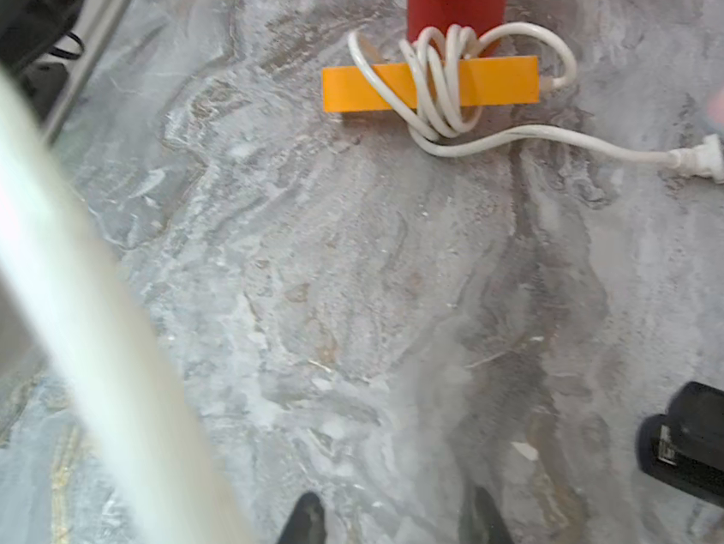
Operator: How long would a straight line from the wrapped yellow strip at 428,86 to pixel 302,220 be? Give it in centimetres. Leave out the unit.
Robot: 12.4
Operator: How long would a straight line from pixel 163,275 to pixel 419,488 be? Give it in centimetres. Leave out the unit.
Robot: 20.3
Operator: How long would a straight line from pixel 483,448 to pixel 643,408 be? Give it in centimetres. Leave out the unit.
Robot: 8.9
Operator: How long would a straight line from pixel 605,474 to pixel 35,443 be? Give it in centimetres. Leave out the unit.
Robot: 29.1
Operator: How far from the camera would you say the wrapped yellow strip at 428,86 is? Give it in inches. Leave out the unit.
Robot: 15.3
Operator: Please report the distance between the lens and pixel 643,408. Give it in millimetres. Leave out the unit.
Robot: 306
